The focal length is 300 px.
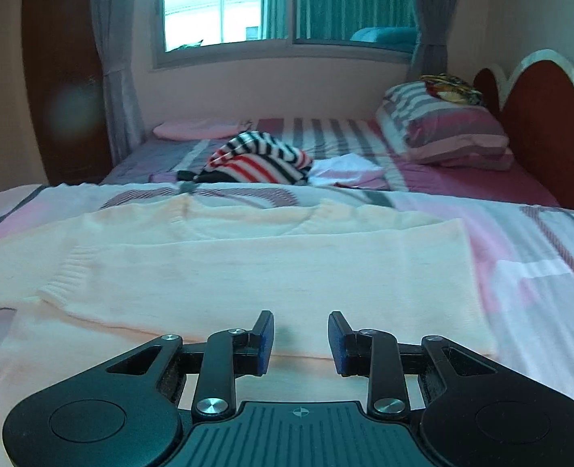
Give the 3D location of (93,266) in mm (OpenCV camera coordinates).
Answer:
(-185, 30, 243)

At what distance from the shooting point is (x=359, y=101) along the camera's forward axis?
65.56 inches

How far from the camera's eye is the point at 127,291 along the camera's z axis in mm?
219

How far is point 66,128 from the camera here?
169.2 cm

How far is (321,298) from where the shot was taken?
21.0 cm

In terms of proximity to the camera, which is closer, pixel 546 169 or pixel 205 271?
pixel 205 271

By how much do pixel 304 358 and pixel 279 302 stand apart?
4.9 centimetres

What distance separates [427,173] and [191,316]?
3.590ft

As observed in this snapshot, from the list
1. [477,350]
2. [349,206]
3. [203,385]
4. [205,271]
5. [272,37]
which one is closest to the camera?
[203,385]

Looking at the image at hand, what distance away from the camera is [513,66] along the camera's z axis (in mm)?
1120

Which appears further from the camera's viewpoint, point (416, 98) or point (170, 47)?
point (170, 47)

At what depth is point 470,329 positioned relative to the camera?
0.580ft

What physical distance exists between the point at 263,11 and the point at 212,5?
34.6 centimetres

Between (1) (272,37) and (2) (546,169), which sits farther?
(1) (272,37)

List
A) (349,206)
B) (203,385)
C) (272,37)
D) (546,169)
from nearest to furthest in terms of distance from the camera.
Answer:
(203,385)
(349,206)
(546,169)
(272,37)

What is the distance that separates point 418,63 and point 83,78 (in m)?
2.156

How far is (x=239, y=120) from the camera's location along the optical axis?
161.5cm

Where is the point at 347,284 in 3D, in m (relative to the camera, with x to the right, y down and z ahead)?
(0.045, 0.038, 0.220)

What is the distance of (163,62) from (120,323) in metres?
1.933

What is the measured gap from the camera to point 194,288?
222 mm

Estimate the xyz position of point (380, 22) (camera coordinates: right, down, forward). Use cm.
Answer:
(59.8, -141.0, 156.9)

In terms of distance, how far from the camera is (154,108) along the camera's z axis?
1.702 meters

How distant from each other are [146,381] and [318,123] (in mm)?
1705
